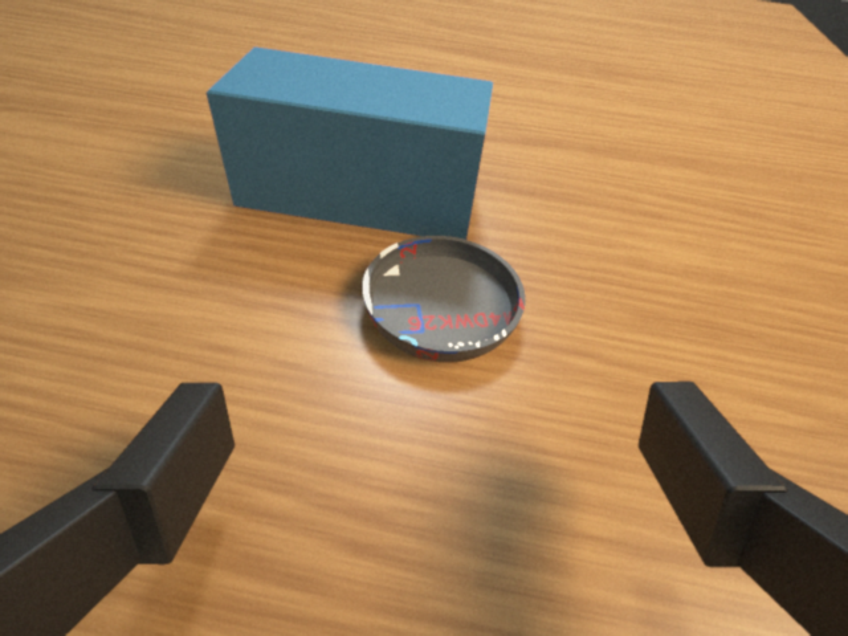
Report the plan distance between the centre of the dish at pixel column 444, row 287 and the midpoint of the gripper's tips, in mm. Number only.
64
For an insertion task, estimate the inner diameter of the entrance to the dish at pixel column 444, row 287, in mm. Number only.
54
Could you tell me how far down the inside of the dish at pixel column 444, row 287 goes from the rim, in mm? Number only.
7
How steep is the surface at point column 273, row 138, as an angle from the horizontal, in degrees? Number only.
90
